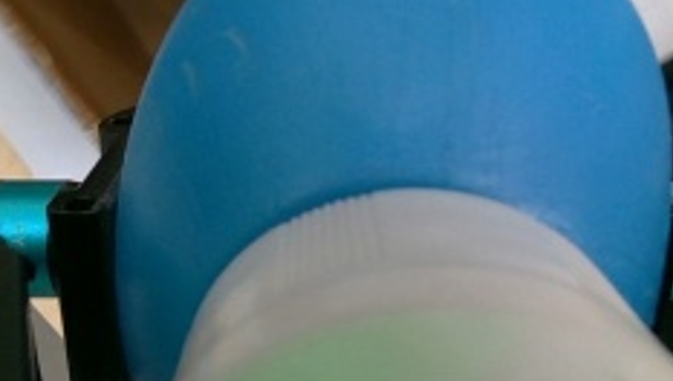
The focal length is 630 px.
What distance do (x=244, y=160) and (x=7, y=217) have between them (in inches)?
1.71

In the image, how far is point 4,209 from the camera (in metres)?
0.10

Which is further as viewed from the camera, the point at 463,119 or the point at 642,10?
the point at 642,10

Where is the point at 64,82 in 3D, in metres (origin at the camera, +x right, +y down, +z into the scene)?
(-0.118, -0.047, 0.259)

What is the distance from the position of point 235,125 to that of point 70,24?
26.2 centimetres

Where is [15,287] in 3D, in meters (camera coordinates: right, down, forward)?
(-0.041, 0.012, 0.078)

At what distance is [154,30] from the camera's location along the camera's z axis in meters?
0.40

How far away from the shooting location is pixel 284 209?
79mm

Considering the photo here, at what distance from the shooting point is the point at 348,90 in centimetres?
8.0

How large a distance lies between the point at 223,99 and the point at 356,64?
1.8 centimetres

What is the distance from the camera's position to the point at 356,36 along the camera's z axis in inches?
3.19

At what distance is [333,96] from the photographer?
80 mm

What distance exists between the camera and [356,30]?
81 mm

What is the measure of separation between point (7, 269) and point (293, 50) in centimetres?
4.8

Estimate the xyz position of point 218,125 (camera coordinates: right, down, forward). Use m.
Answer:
(-0.016, -0.009, 0.082)

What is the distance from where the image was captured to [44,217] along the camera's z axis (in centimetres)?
9.6

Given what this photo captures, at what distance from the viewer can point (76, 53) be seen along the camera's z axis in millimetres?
289

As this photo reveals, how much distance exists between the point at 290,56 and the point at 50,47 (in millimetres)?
225

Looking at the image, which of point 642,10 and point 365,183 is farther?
point 642,10

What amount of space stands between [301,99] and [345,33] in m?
0.01
